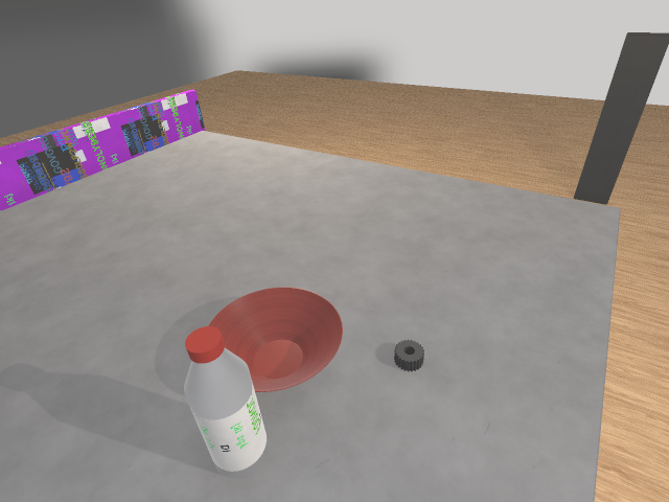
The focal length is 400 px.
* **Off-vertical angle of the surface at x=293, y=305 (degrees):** 47
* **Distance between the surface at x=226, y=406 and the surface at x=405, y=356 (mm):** 245
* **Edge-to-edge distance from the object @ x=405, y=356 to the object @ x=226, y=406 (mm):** 183
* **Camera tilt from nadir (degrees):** 55
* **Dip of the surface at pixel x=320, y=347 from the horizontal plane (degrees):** 42
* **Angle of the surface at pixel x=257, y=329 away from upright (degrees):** 49
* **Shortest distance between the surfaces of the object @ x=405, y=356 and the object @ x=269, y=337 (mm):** 74
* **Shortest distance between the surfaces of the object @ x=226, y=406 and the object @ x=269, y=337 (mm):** 9
